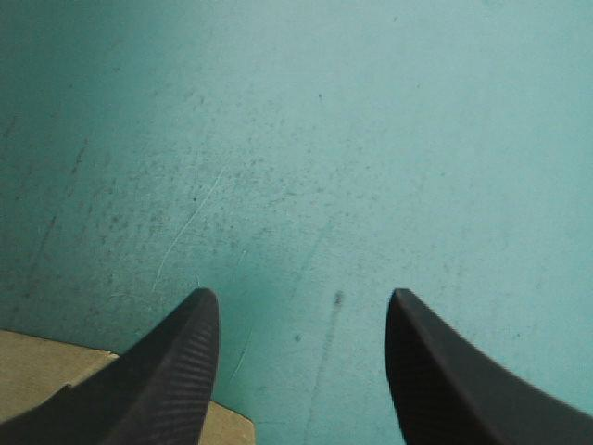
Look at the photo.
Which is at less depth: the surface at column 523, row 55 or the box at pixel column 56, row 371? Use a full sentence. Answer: Of the surface at column 523, row 55 and the box at pixel column 56, row 371, the one in front from the camera's view is the box at pixel column 56, row 371.
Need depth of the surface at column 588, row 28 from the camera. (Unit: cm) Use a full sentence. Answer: The camera sees the surface at column 588, row 28 at a depth of 37.6 centimetres.
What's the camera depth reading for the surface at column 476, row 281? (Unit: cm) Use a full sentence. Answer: The depth of the surface at column 476, row 281 is 33.0 centimetres.
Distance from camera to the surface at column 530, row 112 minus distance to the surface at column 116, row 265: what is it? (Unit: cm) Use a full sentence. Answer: Taking the surface at column 116, row 265 as the reference, the surface at column 530, row 112 is farther away by 5.9 centimetres.
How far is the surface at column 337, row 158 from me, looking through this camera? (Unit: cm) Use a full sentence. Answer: Looking through the camera, the surface at column 337, row 158 is about 32.9 centimetres away.
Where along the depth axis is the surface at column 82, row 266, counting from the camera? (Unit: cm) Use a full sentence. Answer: The camera sees the surface at column 82, row 266 at a depth of 29.5 centimetres.
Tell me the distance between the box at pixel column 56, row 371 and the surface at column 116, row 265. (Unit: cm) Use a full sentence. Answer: Going straight from the box at pixel column 56, row 371 to the surface at column 116, row 265 covers 7.0 centimetres.
